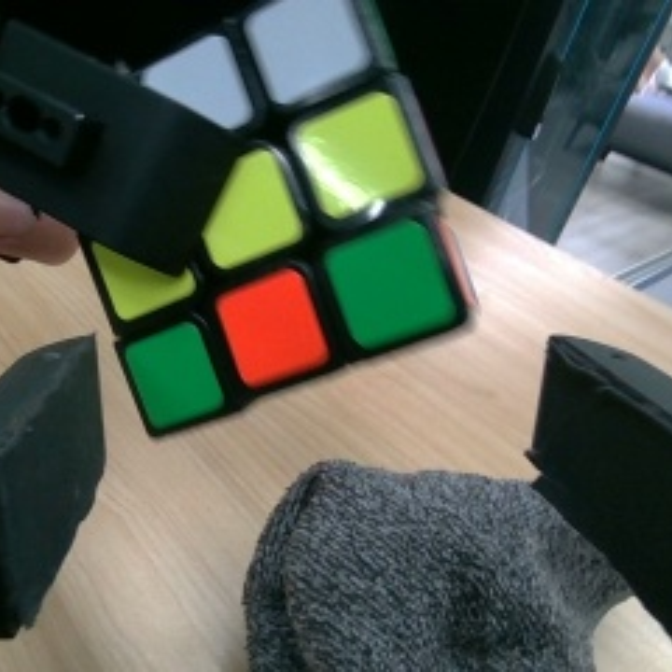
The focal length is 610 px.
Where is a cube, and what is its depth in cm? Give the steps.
Pixel: (295, 236)
Edge pixels: (193, 39), (322, 374)
Span in the image = √((322 - 193)² + (374 - 39)²) = 359 px
Physical span ≈ 4.4 cm
Distance from the camera = focal length · physical span / span in the image = 610 · 4.4 / 359 = 7.5 cm
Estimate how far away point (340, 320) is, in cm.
7.4
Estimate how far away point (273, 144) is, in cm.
7.2
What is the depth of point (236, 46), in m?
0.072
